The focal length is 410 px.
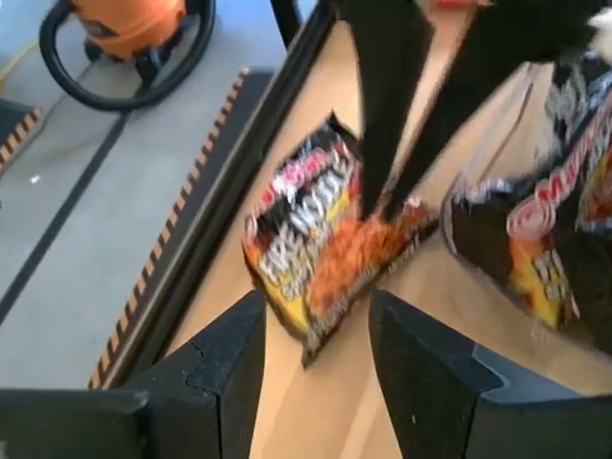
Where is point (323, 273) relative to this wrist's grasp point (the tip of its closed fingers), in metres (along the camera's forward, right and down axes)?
(0.127, 0.007, 0.005)

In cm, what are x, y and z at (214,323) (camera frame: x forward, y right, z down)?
(8.2, -1.9, 1.9)

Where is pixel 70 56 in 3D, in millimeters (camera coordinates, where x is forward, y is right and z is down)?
(1871, -1113, -817)

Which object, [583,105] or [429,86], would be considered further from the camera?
[429,86]

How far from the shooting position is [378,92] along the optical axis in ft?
0.47

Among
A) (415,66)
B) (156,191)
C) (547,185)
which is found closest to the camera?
(415,66)

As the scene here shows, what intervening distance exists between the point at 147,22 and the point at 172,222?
0.94 m

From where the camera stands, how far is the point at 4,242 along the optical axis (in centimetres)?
147.7

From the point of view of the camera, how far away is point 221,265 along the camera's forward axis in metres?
0.33

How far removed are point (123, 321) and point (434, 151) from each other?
1.27 meters

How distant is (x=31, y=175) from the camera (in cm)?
162.0

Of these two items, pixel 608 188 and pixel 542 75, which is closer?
pixel 608 188

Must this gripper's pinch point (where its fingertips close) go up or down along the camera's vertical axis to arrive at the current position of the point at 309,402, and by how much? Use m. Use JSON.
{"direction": "down", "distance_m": 0.093}

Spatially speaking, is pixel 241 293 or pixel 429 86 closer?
pixel 241 293

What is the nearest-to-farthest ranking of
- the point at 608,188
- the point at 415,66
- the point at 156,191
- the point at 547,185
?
the point at 415,66
the point at 547,185
the point at 608,188
the point at 156,191

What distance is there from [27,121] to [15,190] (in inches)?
14.99

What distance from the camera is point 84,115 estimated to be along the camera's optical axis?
1.72 m

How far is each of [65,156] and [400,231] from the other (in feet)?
5.72

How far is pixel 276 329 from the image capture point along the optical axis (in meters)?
0.30

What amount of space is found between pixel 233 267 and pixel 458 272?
0.17 meters

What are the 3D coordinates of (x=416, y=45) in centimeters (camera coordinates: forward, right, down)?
(13.0, 3.4, -5.7)

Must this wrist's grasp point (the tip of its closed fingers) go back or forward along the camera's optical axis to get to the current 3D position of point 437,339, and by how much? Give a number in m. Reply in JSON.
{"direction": "back", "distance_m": 0.032}

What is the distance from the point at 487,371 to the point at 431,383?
0.034 feet

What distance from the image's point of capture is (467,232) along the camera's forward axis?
22.0 cm

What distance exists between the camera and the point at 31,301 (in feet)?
4.36

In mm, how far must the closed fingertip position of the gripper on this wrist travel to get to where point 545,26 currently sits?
97

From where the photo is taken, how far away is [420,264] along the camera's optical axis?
295 millimetres
